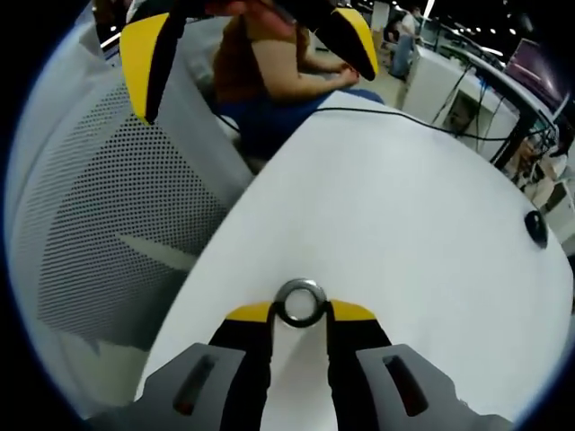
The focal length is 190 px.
Q1. I want to know how far the point at (319, 241) is from the camera. [millimeters]
A1. 150 mm from the camera.

Q2. If you measured straight from the point at (397, 333) to the point at (327, 299) with a ruler, what would you get in millimeters?
A2. Somewhere around 64 mm.

Q3. Report the depth value at the point at (409, 197). [millimeters]
A3. It's about 166 mm away.

Q4. Measure the straight-line distance from the point at (409, 197) to the point at (319, 241). [millimeters]
A4. I get 104 mm.

Q5. Checking: how far is the point at (421, 276) from my camera right now in millimeters?
A5. Somewhere near 129 mm.

